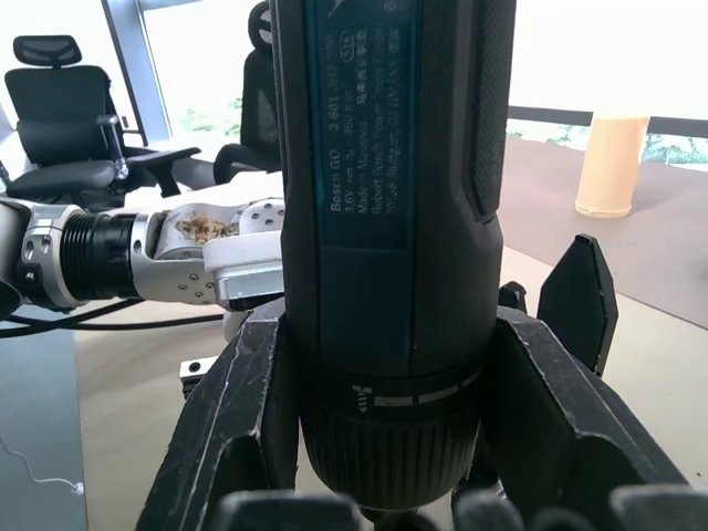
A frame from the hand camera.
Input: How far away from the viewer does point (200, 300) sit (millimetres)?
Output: ~270 millimetres.
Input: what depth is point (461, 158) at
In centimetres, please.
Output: ~6.2 centimetres.
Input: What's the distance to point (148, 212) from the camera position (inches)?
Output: ~10.7 inches.
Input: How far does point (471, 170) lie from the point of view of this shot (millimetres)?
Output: ~63 millimetres.
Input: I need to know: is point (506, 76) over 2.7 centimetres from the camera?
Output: Yes.
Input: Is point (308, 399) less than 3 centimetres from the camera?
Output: No.
